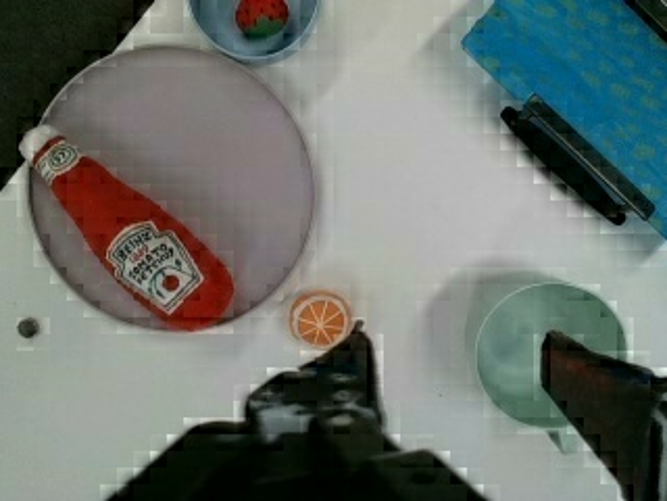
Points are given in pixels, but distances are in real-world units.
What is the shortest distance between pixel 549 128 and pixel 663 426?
0.433 m

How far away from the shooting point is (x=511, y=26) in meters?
0.522

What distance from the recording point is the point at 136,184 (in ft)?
1.757

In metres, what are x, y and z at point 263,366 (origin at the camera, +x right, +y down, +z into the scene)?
(-0.062, 0.103, 0.571)

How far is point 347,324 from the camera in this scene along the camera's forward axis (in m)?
0.546

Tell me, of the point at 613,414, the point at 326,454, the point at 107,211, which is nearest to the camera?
the point at 326,454

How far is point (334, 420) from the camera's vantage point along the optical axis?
0.109 meters

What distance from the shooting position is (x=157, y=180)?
0.536 metres

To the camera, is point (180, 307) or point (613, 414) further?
point (180, 307)

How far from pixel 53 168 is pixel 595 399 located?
0.463m

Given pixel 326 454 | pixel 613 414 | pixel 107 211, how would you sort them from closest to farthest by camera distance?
1. pixel 326 454
2. pixel 613 414
3. pixel 107 211

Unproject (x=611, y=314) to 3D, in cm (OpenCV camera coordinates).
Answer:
(23.0, 5.3, 53.4)

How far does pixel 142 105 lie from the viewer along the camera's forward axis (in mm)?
531

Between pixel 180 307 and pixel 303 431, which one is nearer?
pixel 303 431

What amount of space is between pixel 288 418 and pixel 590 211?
1.636 ft

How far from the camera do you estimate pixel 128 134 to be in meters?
0.533

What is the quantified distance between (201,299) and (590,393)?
1.304ft

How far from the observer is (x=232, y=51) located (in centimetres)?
51.7

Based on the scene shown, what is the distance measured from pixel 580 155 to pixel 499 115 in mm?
76

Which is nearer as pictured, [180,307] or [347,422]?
[347,422]

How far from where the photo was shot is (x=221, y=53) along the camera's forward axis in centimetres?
52.4

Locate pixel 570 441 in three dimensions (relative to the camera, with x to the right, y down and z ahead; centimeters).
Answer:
(19.9, 16.1, 54.5)

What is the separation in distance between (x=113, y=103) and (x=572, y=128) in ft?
1.228
